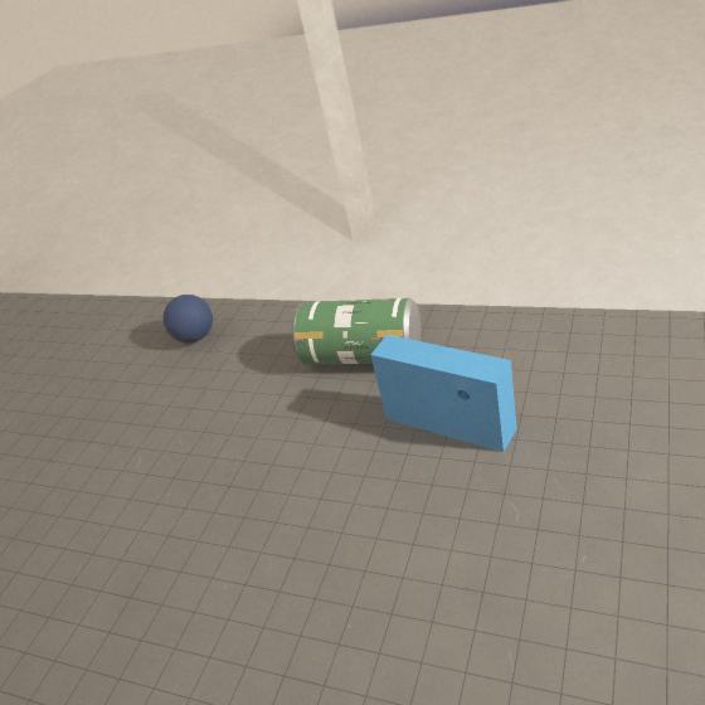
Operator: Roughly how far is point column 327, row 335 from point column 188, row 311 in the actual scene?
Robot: 18.9 cm
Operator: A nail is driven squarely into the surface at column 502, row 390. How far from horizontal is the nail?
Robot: 1°
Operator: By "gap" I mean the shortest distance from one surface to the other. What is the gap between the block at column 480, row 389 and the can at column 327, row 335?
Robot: 3.1 cm
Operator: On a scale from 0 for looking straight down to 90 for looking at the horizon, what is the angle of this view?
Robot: 53°
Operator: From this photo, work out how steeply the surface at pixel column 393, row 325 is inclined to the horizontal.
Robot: 42°
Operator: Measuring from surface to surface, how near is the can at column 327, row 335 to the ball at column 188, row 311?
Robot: 12.7 cm
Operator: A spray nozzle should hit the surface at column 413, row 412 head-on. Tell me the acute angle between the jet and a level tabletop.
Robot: 0°
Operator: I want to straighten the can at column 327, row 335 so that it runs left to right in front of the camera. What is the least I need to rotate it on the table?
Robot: 13°
